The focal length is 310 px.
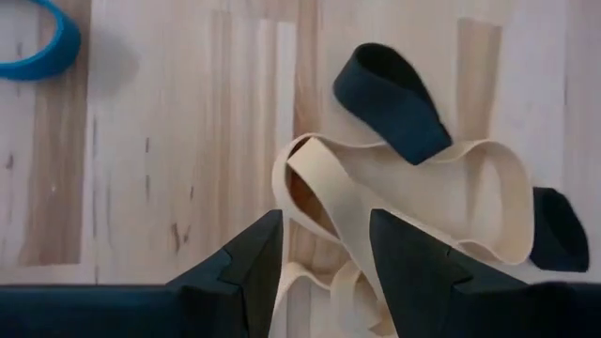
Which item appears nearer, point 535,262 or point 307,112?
point 307,112

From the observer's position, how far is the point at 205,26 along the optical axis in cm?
13.6

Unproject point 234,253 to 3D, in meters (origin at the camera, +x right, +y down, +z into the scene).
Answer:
(-0.016, 0.019, 0.071)

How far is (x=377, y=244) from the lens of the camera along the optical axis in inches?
3.86

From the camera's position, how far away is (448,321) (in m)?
0.06

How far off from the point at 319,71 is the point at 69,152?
11.4 cm

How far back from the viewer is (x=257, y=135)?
14.2cm

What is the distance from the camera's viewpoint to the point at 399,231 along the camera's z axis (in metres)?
0.09

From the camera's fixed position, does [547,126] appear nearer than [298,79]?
No

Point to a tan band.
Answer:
(346, 201)

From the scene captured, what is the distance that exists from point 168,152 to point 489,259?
172 millimetres

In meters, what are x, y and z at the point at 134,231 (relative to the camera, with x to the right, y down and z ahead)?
(-0.071, 0.025, 0.128)

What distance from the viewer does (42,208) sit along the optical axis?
120mm

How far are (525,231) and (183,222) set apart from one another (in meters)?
0.18

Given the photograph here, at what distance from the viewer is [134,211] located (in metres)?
0.13

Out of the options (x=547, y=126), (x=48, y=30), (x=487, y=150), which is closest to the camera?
(x=48, y=30)

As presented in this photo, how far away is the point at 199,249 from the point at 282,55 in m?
0.10

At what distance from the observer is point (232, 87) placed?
5.48 inches
